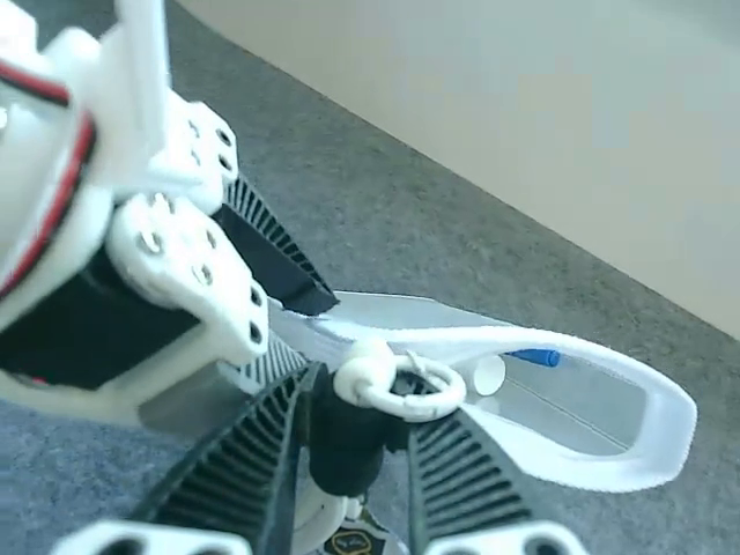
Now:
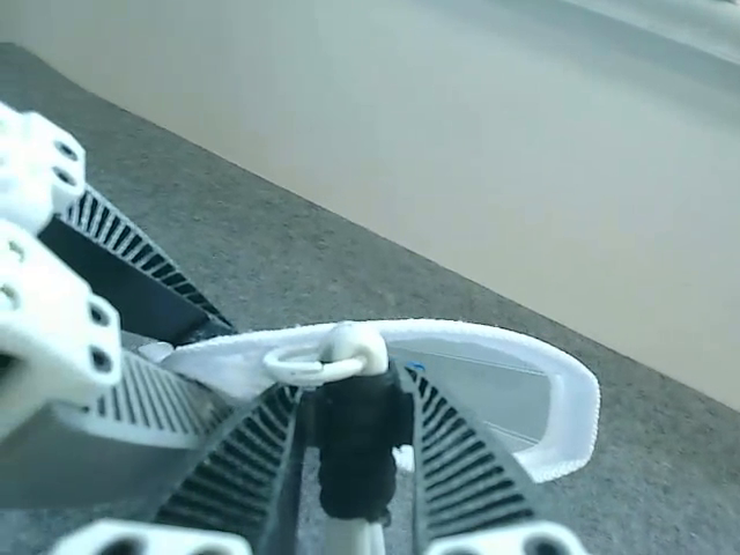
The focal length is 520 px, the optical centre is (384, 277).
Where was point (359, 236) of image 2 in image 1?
[459, 188]
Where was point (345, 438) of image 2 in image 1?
moved
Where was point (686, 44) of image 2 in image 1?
out of view
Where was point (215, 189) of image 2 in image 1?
[326, 134]
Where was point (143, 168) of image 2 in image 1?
[263, 111]
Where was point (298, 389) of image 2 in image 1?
on the gripper
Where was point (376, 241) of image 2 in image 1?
[475, 194]
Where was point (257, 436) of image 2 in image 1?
on the gripper
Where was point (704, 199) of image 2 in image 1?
out of view
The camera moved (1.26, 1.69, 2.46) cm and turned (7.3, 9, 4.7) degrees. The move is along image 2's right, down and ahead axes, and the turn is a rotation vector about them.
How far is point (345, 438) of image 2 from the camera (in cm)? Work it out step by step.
Same point in image 1: it moved, so can't triangulate
Depth by eye: about 11.7 cm
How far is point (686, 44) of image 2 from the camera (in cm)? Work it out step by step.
Same point in image 1: out of view, so can't triangulate
Depth by eye: about 39.2 cm
